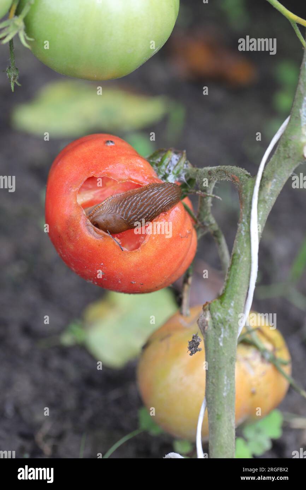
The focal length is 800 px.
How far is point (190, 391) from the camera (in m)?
0.400
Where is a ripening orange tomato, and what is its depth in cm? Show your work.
Position in the image: (187, 376)
Edge pixels: (137, 378), (289, 373)
Span in the image = sqrt((289 - 137)^2 + (378 - 373)^2) = 152 px
Real span ≈ 7.8 cm
Depth = focal length * real span / span in the image = 800 * 7.8 / 152 = 41.1 cm
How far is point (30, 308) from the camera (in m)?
0.519
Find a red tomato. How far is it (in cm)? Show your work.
Position in the image: (91, 243)
Edge pixels: (62, 150), (162, 287)
Span in the image = sqrt((162 - 62)^2 + (287 - 150)^2) = 170 px
Real span ≈ 7.3 cm
Depth = focal length * real span / span in the image = 800 * 7.3 / 170 = 34.4 cm
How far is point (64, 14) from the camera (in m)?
0.311
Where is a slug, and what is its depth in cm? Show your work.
Position in the image: (133, 207)
Edge pixels: (90, 221), (181, 191)
Span in the image = sqrt((181 - 90)^2 + (221 - 191)^2) = 96 px
Real span ≈ 4.0 cm
Depth = focal length * real span / span in the image = 800 * 4.0 / 96 = 33.3 cm
